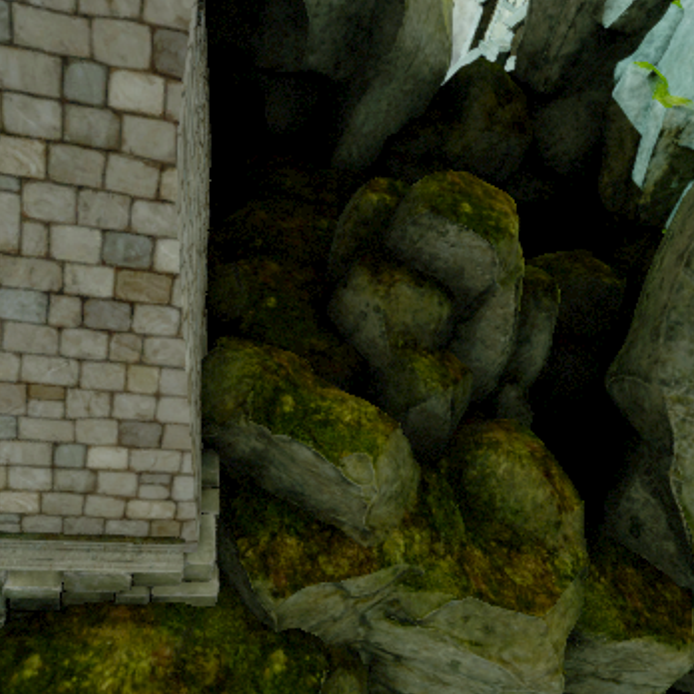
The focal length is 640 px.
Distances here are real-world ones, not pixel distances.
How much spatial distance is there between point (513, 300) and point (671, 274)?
93.4 inches

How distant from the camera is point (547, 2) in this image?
15819 millimetres

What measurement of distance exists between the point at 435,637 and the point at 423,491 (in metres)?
1.95

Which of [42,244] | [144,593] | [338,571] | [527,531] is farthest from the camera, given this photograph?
[527,531]

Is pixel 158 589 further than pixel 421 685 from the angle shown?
No

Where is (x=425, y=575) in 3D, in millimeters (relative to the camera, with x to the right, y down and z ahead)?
(1055, 3096, 8829)

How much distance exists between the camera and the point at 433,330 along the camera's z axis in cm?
1055

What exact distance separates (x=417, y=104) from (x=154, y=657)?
14377 millimetres

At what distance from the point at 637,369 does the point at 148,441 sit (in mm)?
7601

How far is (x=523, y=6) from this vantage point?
27.1m

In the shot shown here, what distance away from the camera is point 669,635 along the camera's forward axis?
9.85 metres

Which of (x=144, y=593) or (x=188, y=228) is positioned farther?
(x=144, y=593)

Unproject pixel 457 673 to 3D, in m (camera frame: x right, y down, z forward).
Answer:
(1.51, 4.51, 9.04)

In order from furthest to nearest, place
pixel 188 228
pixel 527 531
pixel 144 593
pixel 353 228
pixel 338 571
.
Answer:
pixel 353 228
pixel 527 531
pixel 338 571
pixel 144 593
pixel 188 228

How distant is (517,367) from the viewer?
12.2 meters

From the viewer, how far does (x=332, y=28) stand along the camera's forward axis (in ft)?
46.2

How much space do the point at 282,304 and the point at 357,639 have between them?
18.2 feet

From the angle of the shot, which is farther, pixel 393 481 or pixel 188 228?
pixel 393 481

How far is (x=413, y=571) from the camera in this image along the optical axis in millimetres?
8836

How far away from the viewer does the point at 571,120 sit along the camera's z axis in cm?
1658

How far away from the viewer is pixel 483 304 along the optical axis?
35.9ft

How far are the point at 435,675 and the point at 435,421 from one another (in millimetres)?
3568

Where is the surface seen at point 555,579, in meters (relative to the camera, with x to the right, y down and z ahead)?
(3.01, 3.36, 9.52)
